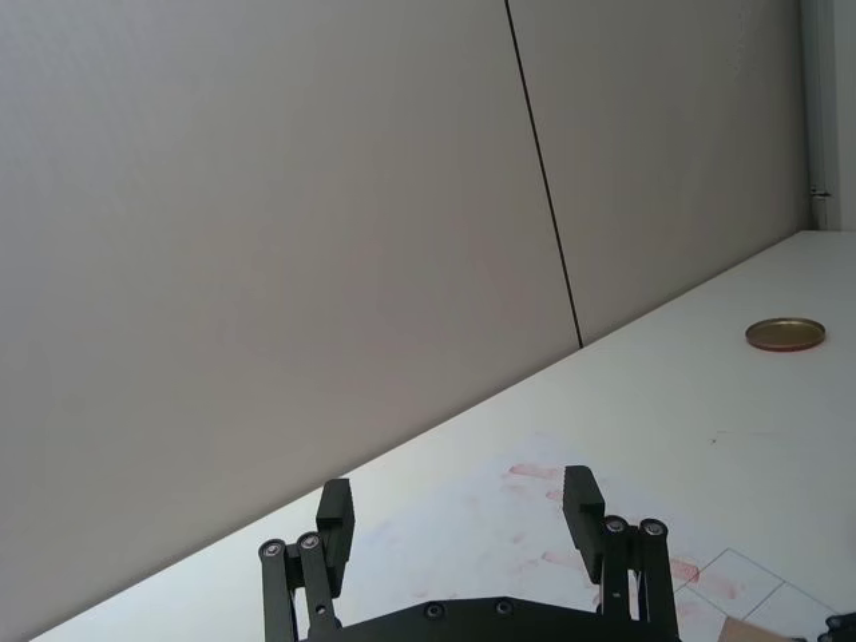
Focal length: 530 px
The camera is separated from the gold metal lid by 52 cm.
